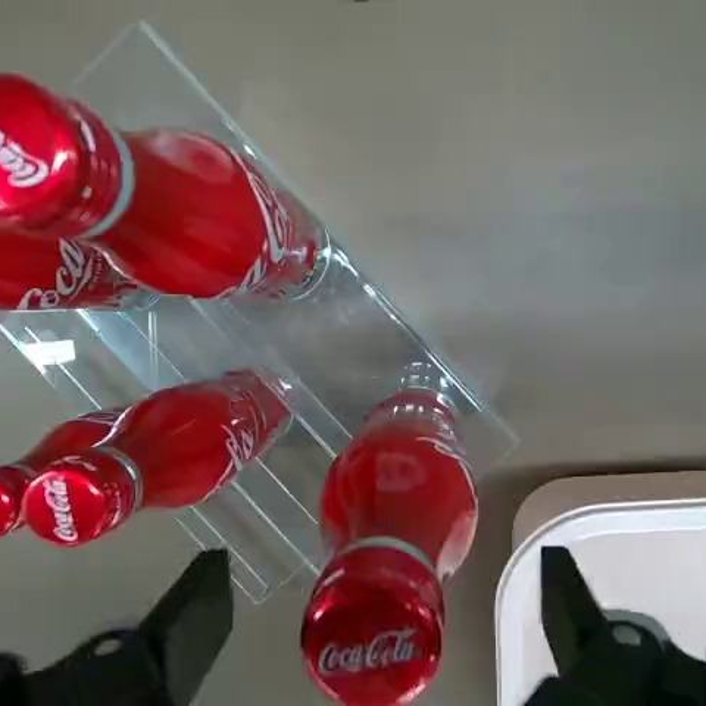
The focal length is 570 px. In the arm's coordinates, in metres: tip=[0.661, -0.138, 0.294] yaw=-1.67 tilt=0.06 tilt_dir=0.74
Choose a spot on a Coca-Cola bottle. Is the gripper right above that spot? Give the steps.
Coca-Cola bottle: at (390, 544)
Going straight down, the gripper lands at: (389, 554)
Gap right in the picture ~ 0.003 m
Gap up in the picture ~ 0.015 m
Picture right, in the arm's axes = (cos(yaw), sin(yaw)) = (cos(-1.67), sin(-1.67)) = (-0.099, -0.995)
Picture up, in the arm's axes = (-sin(yaw), cos(yaw)) = (0.995, -0.099)
Move = gap right * picture right + gap up * picture up = 0.003 * (-0.099, -0.995) + 0.015 * (0.995, -0.099) = (0.015, -0.004) m
Goal = tip + move = (0.661, -0.138) + (0.015, -0.004) = (0.676, -0.142) m
Distance to move = sqrt(0.015**2 + (-0.004)**2) = 0.016 m
Lined up (within 0.02 m)? 0.016 < 0.02, so yes
